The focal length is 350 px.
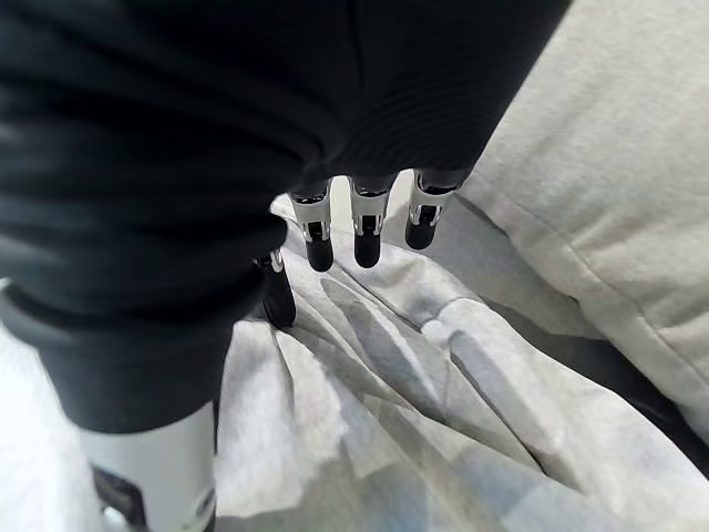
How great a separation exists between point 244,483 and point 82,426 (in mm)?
90

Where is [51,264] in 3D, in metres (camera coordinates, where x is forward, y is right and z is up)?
(0.050, -0.041, 0.003)

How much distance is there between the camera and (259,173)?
61 millimetres

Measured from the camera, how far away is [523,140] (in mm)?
200

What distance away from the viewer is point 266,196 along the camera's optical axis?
6.5cm

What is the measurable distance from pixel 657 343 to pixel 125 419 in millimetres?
253

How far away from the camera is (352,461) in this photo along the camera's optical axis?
144 millimetres

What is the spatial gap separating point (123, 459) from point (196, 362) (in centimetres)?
2.3

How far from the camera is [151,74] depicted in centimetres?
4.4

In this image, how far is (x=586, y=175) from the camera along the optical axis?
0.613 ft

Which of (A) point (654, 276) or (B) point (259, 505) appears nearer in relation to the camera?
(B) point (259, 505)

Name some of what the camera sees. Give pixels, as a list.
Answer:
- sofa cushion (597, 190)

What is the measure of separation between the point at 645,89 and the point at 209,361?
0.22 meters

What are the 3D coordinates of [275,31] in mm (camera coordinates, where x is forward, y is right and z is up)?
(47, -8, 33)

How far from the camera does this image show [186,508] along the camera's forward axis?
78 mm

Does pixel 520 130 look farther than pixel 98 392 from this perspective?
Yes

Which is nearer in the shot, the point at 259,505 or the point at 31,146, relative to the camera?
the point at 31,146

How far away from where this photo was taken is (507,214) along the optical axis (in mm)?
230
